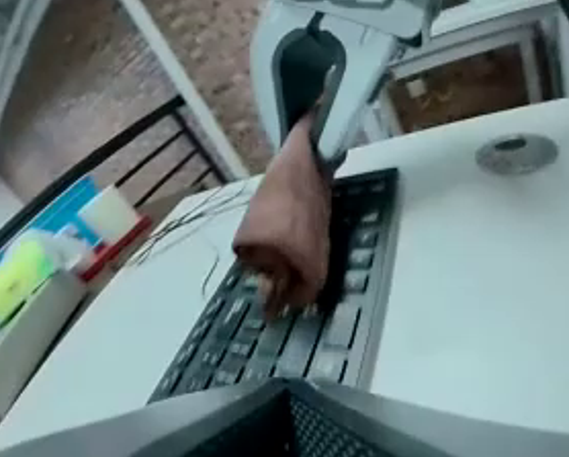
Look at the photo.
Can you see whether the point at 156,371 or the cloth near 293,228 is farther from the camera?
A. the point at 156,371
B. the cloth near 293,228
A.

Let me know the depth of the keyboard near 275,328.
A. 66.7 cm
B. 34.1 cm
C. 17.4 cm
D. 130.4 cm
C.

Distance between the cloth near 293,228 and the point at 35,140 please
A. 182.4 cm
B. 766.6 cm
C. 294.4 cm
D. 475.0 cm
D.

